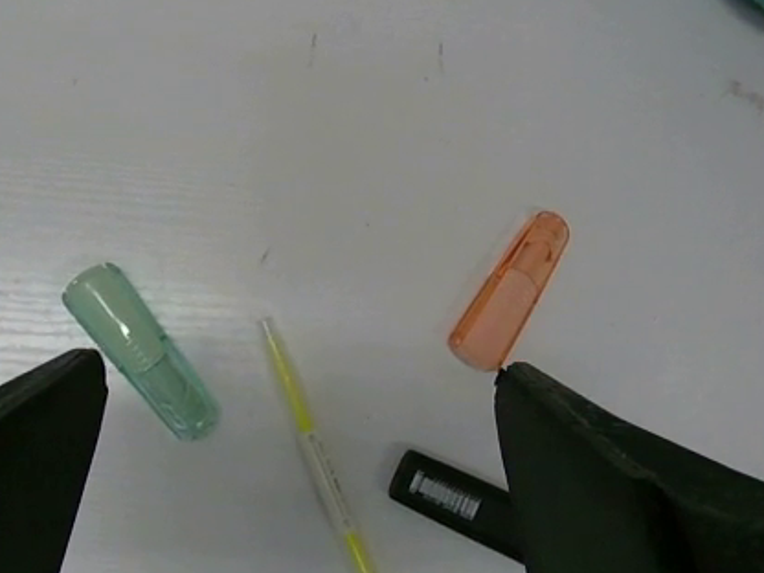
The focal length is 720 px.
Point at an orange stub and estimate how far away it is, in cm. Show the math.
Position in the image: (485, 331)
Edge pixels: (490, 275), (535, 303)
Apparent size = √((535 − 490)² + (303 − 275)²) = 53 px
True size ≈ 2.5 cm
Distance from the camera = focal length × true size ÷ apparent size = 720 × 2.5 ÷ 53 = 34.0 cm
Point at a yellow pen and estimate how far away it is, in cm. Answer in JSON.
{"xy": [314, 454], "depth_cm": 32.2}
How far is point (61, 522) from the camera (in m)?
0.129
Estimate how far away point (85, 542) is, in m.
0.302
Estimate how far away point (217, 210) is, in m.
0.327
